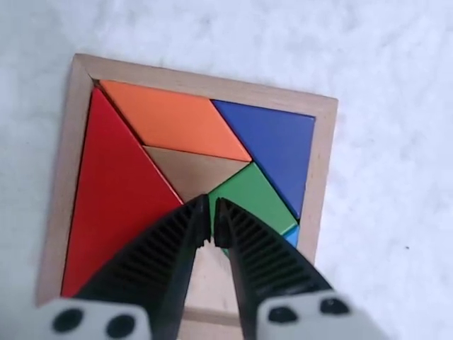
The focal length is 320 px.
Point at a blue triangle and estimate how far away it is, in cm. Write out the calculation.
Location: (276, 145)
Opposite edges: (253, 161), (313, 117)
Apparent size = √((313 − 253)² + (161 − 117)²) = 74 px
Actual size ≈ 3.3 cm
Distance = focal length × actual size ÷ apparent size = 320 × 3.3 ÷ 74 = 14.3 cm
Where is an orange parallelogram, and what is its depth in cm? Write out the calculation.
Location: (173, 120)
Opposite edges: (170, 149), (180, 93)
Apparent size = √((180 − 170)² + (149 − 93)²) = 57 px
Actual size ≈ 2.5 cm
Distance = focal length × actual size ÷ apparent size = 320 × 2.5 ÷ 57 = 14.0 cm
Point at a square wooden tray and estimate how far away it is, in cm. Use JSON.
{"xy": [206, 79], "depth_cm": 14.3}
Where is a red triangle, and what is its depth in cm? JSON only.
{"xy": [117, 192], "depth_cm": 14.3}
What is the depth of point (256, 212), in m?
0.144
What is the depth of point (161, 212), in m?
0.143
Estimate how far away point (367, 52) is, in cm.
15.2
